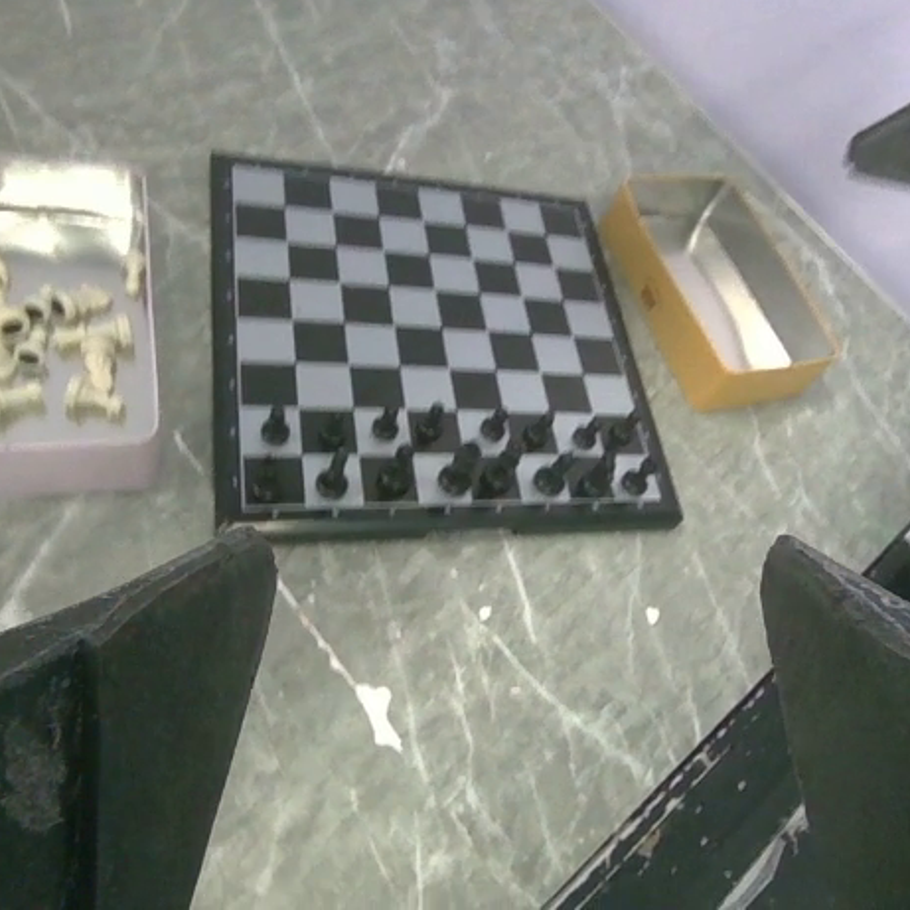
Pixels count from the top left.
State whether the board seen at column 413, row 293 appears left or right of the gripper.
Left.
How far in the gripper's pointing direction does the board lie beyond the fingertips (cm)?
About 35.3 cm.
